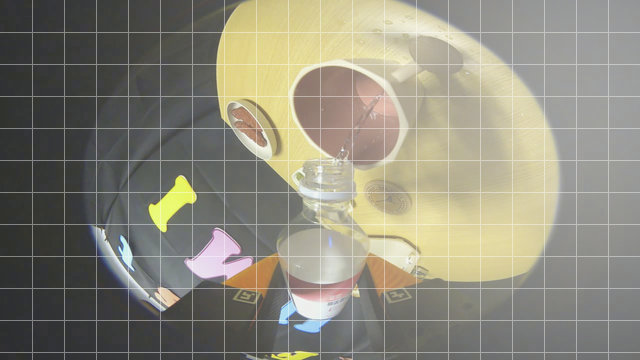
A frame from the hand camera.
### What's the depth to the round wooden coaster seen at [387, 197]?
27.3 centimeters.

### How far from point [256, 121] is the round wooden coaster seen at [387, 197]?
It comes to 33.3 centimeters.

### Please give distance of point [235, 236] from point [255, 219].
About 11.8 centimeters, straight-line.

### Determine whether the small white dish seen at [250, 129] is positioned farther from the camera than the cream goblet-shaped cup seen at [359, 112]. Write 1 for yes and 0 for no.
1

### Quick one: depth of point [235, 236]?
The camera is 54.0 centimeters from point [235, 236].

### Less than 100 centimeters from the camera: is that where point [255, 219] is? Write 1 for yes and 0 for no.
1

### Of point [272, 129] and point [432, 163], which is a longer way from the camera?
Looks like point [272, 129].

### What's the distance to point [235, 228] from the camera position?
It's roughly 54.8 centimeters from the lens.

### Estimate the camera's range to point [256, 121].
32.6 centimeters, roughly.

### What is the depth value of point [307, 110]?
Somewhere near 11.0 centimeters.

